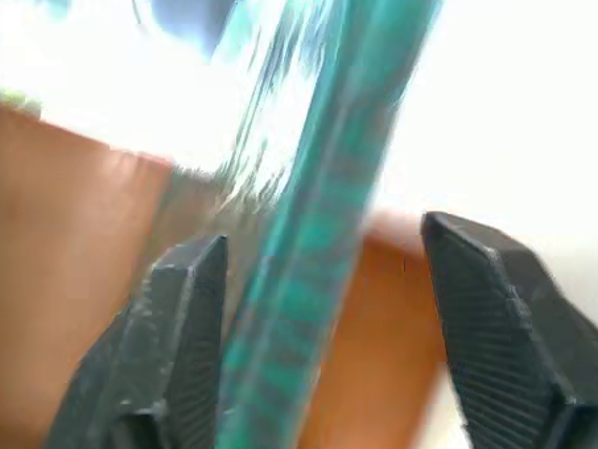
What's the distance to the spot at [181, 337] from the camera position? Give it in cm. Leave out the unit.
6.8
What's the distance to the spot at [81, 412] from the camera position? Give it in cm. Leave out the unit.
6.1
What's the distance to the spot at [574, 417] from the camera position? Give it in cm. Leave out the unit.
6.2
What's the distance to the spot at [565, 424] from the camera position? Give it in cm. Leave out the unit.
6.2
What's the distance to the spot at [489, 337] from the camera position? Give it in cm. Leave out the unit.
7.8
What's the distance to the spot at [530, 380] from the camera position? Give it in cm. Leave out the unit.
6.8
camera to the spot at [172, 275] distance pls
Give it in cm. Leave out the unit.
7.7
